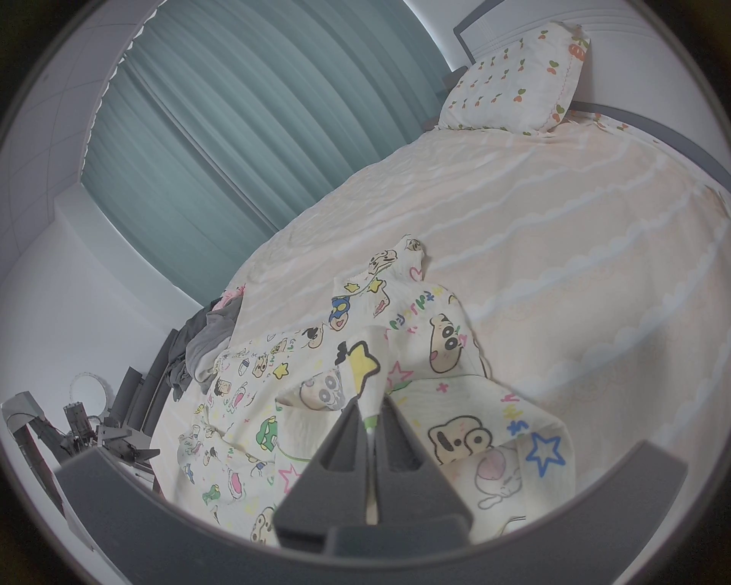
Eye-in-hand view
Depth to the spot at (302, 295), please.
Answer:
roughly 37.9 cm
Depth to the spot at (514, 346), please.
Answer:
roughly 12.5 cm
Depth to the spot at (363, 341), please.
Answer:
roughly 8.1 cm
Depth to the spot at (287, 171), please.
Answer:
roughly 121.0 cm
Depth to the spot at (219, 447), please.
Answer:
roughly 20.3 cm
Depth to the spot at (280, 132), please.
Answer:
roughly 101.8 cm
